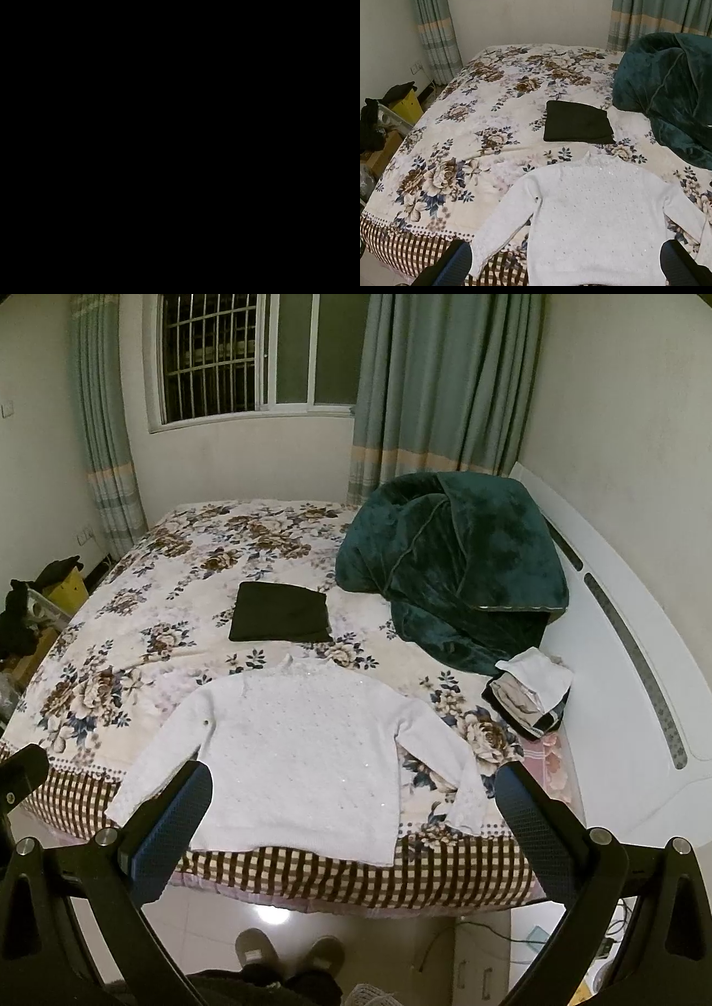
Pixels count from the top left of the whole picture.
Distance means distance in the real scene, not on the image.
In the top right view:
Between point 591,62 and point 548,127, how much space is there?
73.6 centimetres

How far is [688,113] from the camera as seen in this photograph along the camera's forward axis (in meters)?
0.95

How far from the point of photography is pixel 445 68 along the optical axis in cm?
230.4

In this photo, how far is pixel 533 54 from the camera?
166.0 cm

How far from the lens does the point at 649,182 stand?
0.84 m

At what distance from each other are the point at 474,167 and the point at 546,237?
438 millimetres

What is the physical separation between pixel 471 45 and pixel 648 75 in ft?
6.03

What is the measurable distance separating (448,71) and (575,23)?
1413 mm

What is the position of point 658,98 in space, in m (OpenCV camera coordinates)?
(0.596, -0.239, 1.025)

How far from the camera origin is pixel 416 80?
2191 mm

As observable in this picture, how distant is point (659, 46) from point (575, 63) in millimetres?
582

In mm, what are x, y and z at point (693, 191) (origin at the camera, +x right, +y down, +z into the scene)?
(659, 188, 790)

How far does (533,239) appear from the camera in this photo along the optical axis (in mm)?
719

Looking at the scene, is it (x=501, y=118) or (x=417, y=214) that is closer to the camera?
(x=417, y=214)

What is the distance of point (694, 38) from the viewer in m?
1.03

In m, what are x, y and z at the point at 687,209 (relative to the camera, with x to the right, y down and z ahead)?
(0.592, 0.248, 0.735)

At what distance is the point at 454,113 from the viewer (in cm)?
125.8

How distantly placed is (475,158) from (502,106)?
14.48 inches

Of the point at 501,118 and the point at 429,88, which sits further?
the point at 429,88

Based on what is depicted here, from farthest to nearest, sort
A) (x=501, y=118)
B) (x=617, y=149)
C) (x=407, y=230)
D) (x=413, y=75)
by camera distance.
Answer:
(x=413, y=75), (x=501, y=118), (x=617, y=149), (x=407, y=230)

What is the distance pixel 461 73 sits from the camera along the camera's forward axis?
1603 mm

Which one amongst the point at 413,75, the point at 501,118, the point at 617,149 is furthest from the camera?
the point at 413,75

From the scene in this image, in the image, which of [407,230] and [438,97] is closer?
[407,230]
